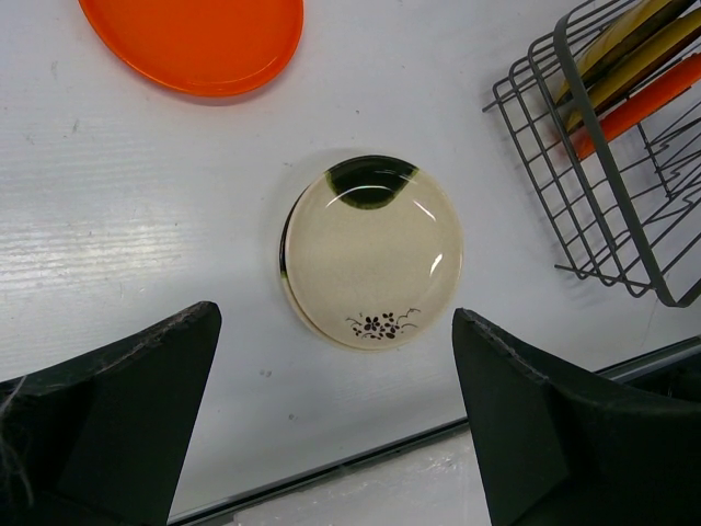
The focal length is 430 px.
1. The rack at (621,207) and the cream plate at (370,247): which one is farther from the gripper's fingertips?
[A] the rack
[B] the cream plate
A
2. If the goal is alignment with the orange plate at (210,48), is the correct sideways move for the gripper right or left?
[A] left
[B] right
A
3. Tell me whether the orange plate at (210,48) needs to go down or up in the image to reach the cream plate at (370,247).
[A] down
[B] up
A
